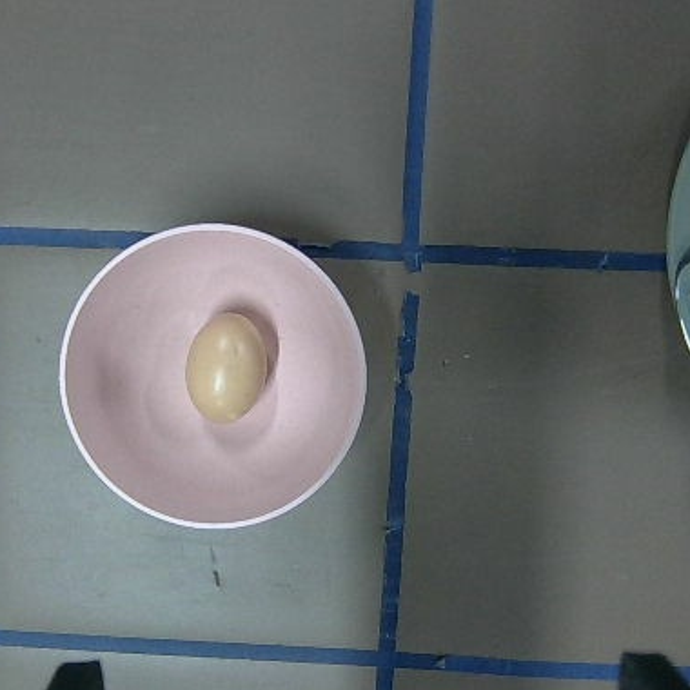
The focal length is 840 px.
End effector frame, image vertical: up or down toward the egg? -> In the wrist camera image, pointing straight at the egg requires the gripper to move up.
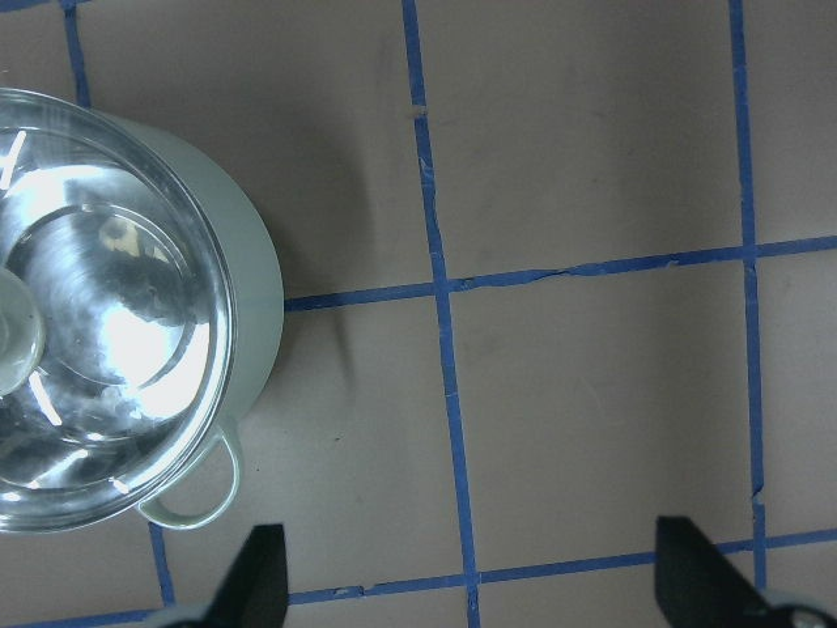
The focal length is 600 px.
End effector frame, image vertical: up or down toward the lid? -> In the wrist camera image, pointing straight at the lid requires the gripper to move up.
